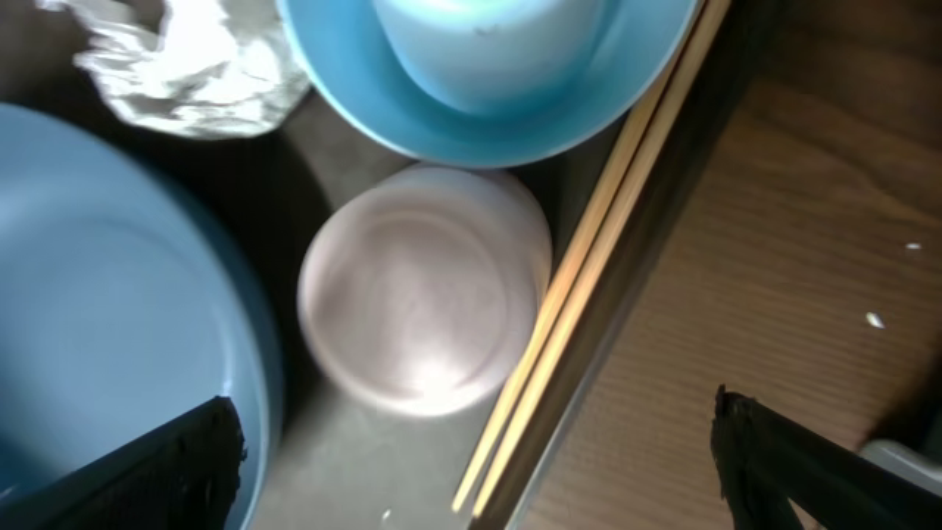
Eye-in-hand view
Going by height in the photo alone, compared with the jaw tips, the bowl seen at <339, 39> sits higher.
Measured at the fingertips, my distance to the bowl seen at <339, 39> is 0.127m.
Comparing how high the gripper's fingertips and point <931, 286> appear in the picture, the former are lower.
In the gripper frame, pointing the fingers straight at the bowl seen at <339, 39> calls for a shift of 0.041m to the left and 0.073m up.
